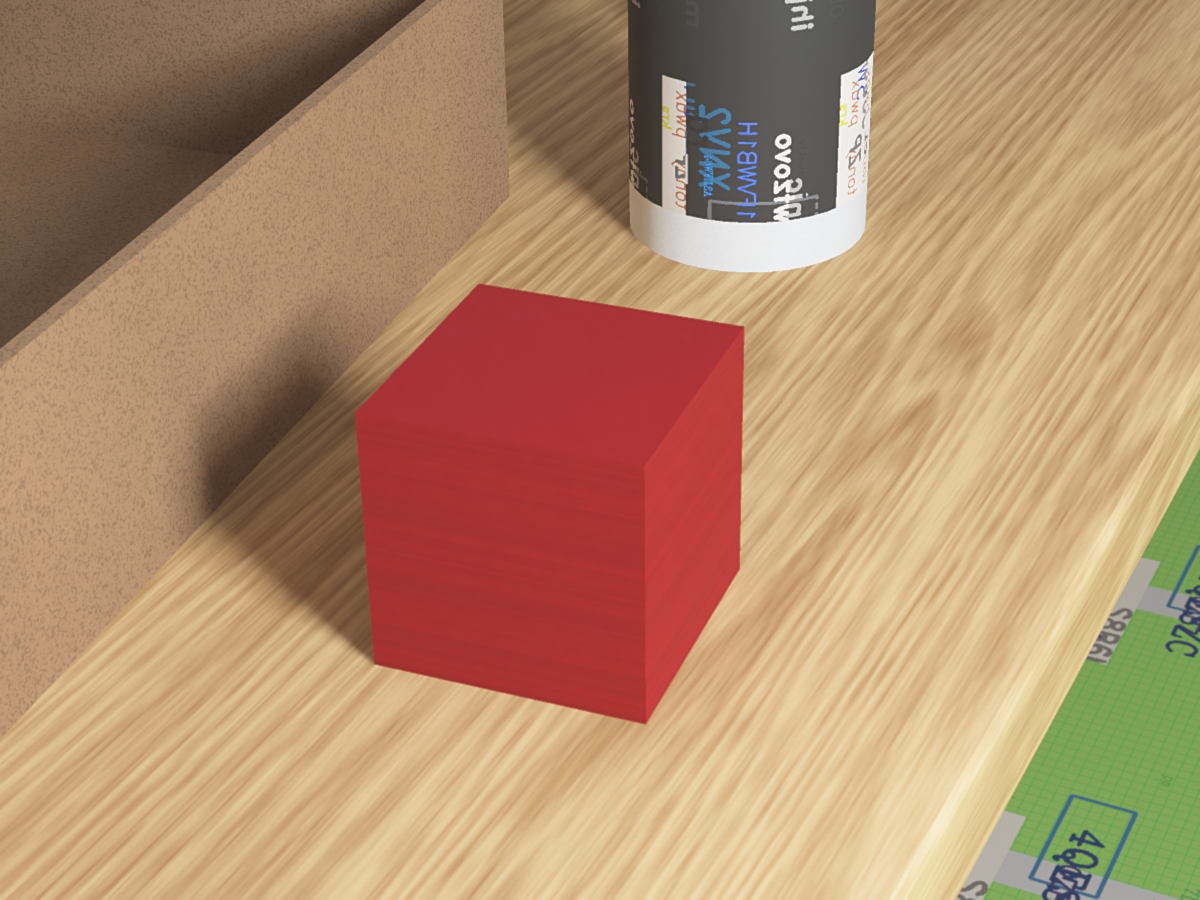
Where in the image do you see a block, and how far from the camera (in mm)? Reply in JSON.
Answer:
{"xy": [553, 498], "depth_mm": 455}

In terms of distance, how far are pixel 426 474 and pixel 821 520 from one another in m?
0.12

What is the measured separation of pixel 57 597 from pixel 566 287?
20.5 cm

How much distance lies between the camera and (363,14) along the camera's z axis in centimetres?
68.2

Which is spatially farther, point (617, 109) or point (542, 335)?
point (617, 109)

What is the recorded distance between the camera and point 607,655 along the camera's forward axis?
0.47 m

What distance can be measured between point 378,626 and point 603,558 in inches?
2.27

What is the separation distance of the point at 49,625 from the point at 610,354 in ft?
0.42

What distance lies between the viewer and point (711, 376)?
476 mm

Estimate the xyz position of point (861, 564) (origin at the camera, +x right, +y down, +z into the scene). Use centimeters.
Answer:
(5.8, 2.6, 52.4)

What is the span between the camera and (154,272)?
0.50 metres

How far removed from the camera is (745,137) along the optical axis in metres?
0.63

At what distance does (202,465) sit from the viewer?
53.8cm

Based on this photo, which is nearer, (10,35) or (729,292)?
(729,292)

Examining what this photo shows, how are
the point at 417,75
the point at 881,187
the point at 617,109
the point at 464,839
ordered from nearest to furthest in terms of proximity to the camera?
the point at 464,839
the point at 417,75
the point at 881,187
the point at 617,109

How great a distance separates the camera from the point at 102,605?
50.4 centimetres

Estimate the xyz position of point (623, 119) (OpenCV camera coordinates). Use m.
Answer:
(0.007, -0.105, 0.749)

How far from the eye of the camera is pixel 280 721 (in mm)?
477
